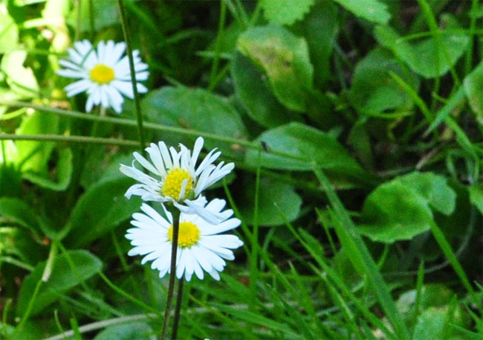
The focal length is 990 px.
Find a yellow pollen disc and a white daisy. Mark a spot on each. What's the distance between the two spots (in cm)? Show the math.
Yellow pollen disc: at (186, 234), depth ~ 19.8 cm
White daisy: at (189, 243), depth ~ 19.7 cm
Offset across the image ~ 0.2 cm
Depth offset = 19.8 - 19.7 = 0.1 cm
Distance = sqrt(offset across the image**2 + depth offset**2) = sqrt(0.2**2 + 0.1**2) = 0.2 cm
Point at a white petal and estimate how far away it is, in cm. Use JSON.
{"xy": [221, 227], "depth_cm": 19.7}
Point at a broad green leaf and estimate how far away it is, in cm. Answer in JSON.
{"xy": [303, 149], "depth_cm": 26.3}
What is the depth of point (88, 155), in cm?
26.9
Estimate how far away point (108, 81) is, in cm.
26.6
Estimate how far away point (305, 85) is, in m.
0.276
